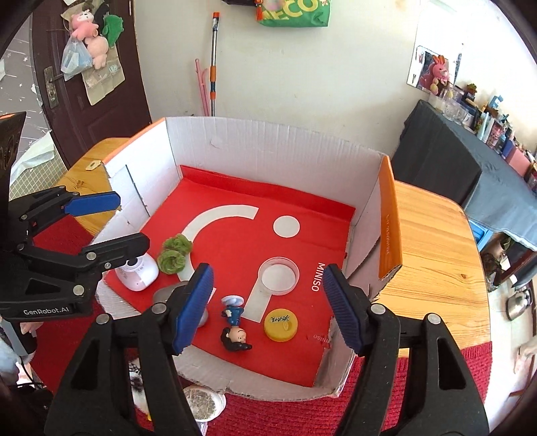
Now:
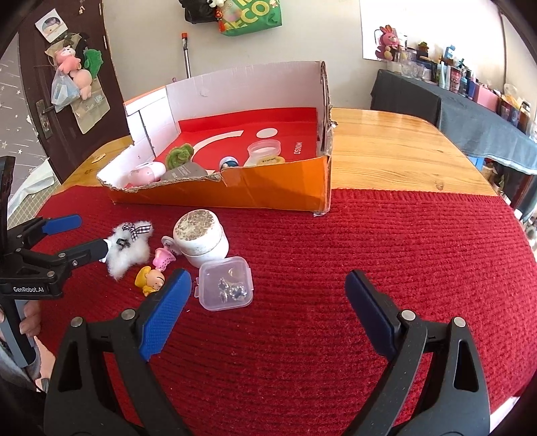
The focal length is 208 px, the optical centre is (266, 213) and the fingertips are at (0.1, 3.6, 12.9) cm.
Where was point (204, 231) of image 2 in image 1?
[207, 416]
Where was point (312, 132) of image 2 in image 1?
[340, 245]
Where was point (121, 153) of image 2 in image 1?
[106, 225]
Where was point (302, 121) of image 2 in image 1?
[332, 216]
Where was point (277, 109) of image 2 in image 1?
[306, 193]
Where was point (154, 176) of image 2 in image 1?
[145, 286]
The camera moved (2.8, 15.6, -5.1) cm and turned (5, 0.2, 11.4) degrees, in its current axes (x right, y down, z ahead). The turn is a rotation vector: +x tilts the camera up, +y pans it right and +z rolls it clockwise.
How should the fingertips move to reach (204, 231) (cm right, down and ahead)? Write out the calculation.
Same point in image 1: (207, 416)
Lens distortion: too large to triangulate
Depth: about 13.2 cm
Right of the camera: about -4.1 cm
Down from the camera: about 1.2 cm
From the fingertips = (right, down, depth) - fingertips = (-4.1, 1.2, 13.2) - (0.1, 3.6, 12.9) = (-4.2, -2.4, 0.3) cm
Would closing now pinch that exact spot? no
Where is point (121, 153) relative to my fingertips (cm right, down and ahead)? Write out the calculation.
Same point in image 1: (106, 225)
Lens distortion: too large to triangulate
Depth: about 23.8 cm
Right of the camera: about -21.0 cm
Down from the camera: about -8.8 cm
From the fingertips = (right, down, depth) - fingertips = (-21.0, -8.8, 23.8) - (0.1, 3.6, 12.9) = (-21.1, -12.4, 10.9) cm
Would closing now pinch that exact spot? no
